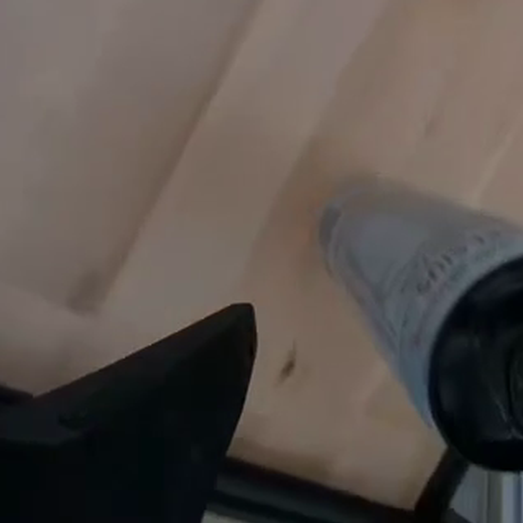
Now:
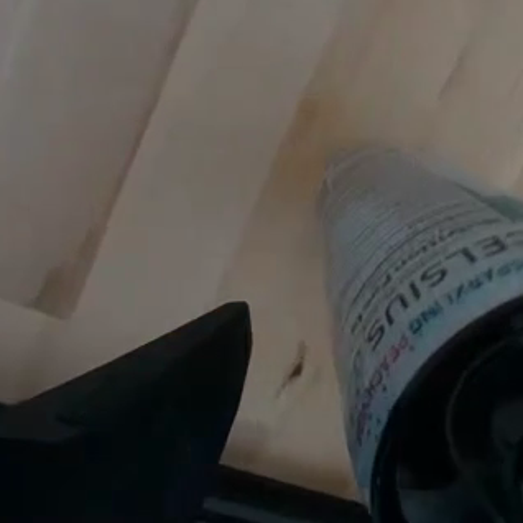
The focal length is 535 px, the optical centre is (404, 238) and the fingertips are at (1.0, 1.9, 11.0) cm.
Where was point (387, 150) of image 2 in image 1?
[384, 180]
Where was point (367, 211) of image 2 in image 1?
[380, 225]
